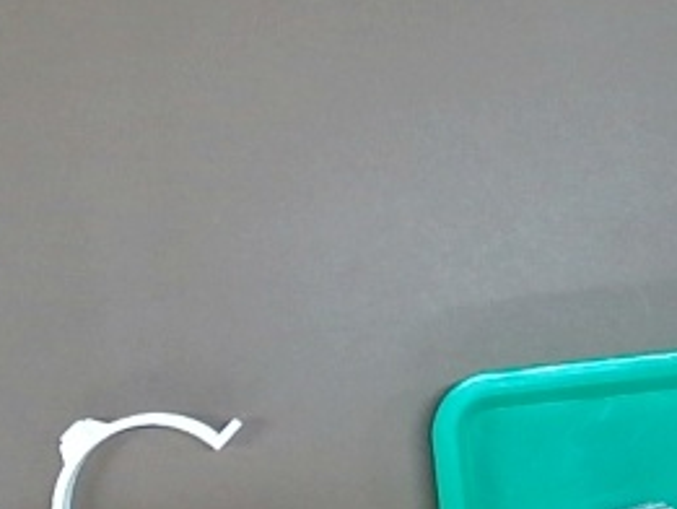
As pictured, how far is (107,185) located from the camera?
24.28 inches

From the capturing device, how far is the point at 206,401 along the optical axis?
23.76 inches

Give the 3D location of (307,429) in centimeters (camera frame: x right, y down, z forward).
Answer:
(-1.9, 10.6, 60.1)

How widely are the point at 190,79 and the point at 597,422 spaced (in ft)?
1.050

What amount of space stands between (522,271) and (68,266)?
10.80 inches

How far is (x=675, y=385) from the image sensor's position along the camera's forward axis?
0.599 metres

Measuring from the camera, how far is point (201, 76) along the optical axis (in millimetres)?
622

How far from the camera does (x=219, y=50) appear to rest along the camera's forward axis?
2.046 ft

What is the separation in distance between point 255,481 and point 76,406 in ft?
0.389

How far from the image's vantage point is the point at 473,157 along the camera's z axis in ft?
2.020

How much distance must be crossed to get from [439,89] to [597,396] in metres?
0.206

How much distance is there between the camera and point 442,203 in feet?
2.012

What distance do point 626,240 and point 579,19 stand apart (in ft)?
0.439

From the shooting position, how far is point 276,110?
620 mm

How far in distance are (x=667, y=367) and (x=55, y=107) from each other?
0.395 metres

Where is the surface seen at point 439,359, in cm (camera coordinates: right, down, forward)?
(6.1, 6.4, 60.5)

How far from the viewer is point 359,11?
2.050 feet

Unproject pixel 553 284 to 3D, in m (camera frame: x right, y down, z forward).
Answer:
(0.129, 0.019, 0.608)
